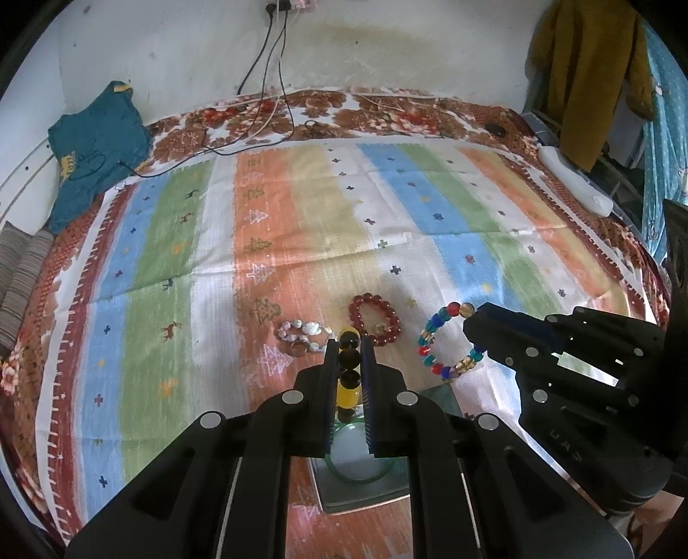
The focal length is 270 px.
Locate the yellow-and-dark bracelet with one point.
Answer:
(348, 370)

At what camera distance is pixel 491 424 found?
0.204ft

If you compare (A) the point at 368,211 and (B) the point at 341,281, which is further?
(A) the point at 368,211

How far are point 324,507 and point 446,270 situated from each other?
35.7cm

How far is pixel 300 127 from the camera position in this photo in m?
0.675

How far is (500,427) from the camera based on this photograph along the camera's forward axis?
0.198ft

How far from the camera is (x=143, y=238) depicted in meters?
0.381

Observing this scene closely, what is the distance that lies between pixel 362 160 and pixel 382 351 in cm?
46.8

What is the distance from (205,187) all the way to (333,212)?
291 millimetres

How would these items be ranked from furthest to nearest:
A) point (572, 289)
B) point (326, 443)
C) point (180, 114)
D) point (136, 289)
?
point (180, 114) → point (572, 289) → point (136, 289) → point (326, 443)

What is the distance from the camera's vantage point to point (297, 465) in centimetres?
21.3

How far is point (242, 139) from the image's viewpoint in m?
0.622

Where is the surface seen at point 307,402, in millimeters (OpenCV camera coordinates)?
(-13, 38, 79)

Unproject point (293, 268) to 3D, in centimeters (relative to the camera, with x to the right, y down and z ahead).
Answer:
(-7.8, -2.1, 36.9)

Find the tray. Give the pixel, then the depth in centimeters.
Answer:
[366,490], 20.0 centimeters

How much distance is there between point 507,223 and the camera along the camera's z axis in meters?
0.498

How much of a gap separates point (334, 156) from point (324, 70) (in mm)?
498

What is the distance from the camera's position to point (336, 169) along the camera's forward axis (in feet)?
1.791
